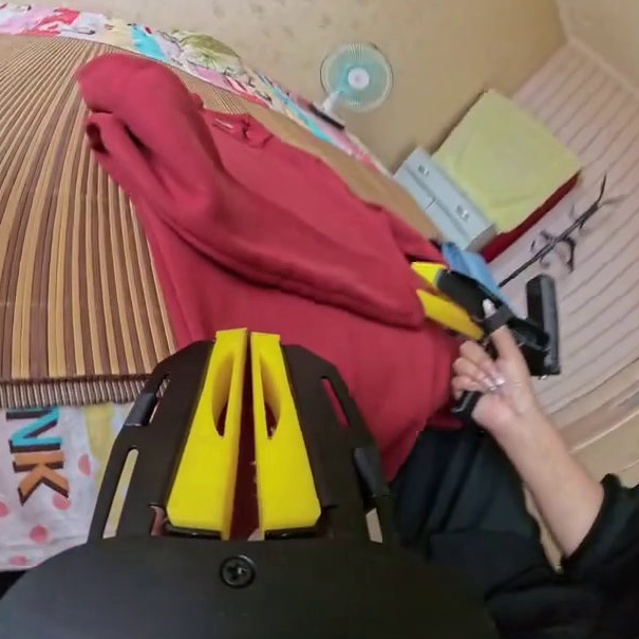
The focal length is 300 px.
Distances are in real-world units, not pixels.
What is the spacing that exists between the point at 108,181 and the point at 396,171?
2636mm

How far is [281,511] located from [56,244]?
18.5cm

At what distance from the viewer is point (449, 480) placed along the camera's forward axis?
39.3 cm

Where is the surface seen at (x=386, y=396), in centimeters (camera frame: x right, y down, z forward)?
(6.4, 7.1, 27.5)

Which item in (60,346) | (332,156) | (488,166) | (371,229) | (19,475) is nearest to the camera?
(19,475)

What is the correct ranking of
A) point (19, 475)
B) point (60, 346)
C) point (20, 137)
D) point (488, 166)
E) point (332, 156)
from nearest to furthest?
point (19, 475) < point (60, 346) < point (20, 137) < point (332, 156) < point (488, 166)

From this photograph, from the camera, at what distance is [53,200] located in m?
0.140

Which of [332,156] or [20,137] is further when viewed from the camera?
[332,156]

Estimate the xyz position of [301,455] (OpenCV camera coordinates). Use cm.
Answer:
(-0.4, 3.6, 7.4)

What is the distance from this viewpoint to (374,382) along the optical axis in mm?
267

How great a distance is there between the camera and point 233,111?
1.943ft

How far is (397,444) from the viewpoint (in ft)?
0.994

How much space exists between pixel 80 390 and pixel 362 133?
2359 millimetres

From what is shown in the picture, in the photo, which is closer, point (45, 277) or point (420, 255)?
point (45, 277)

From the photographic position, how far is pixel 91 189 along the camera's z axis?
0.169 metres

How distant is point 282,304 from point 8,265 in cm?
19.5

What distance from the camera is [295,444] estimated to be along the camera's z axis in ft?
0.252

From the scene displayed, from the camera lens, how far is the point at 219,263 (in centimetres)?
21.7

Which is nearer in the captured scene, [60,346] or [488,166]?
[60,346]

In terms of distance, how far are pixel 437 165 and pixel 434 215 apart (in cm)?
43.7

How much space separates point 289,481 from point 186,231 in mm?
183

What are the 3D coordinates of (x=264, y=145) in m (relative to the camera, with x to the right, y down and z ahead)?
(-0.085, -0.317, 0.485)

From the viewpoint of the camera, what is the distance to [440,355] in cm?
39.2
